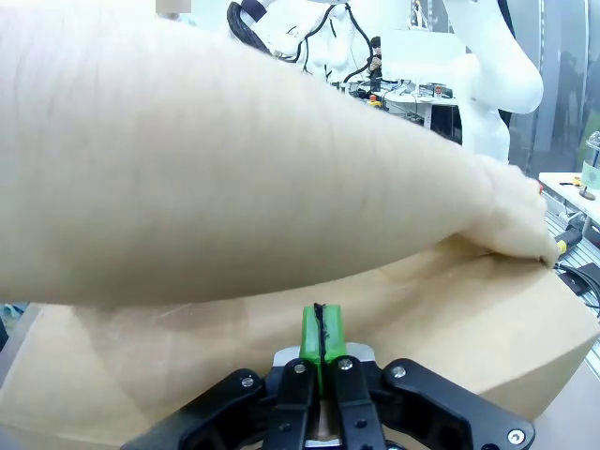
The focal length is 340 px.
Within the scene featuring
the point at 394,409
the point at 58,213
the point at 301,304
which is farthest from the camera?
the point at 301,304

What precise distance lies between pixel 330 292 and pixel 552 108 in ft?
11.367

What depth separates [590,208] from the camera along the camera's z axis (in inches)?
26.26

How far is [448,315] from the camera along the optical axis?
170mm

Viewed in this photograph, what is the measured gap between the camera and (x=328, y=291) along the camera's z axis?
7.69 inches

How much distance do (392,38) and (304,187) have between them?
234.2 cm

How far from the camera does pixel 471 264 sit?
0.208 m

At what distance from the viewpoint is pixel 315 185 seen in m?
0.104

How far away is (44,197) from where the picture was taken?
67mm

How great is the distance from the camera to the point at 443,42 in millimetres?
1797

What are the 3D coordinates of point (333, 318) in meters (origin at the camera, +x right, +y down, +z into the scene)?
(0.014, 0.036, 0.134)

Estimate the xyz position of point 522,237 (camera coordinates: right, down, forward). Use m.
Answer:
(0.145, 0.005, 0.186)

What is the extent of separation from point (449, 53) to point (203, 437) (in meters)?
2.317

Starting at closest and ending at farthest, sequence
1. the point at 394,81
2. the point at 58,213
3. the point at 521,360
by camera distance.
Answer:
the point at 58,213 → the point at 521,360 → the point at 394,81

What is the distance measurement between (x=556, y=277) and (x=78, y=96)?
26.9 cm

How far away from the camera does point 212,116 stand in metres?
0.085

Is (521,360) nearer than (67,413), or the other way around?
(67,413)

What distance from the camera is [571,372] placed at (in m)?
0.153

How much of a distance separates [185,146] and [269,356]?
0.344 feet

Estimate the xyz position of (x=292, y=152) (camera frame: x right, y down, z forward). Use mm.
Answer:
(-2, -23, 99)

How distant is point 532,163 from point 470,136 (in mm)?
3122

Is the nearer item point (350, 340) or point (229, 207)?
point (229, 207)
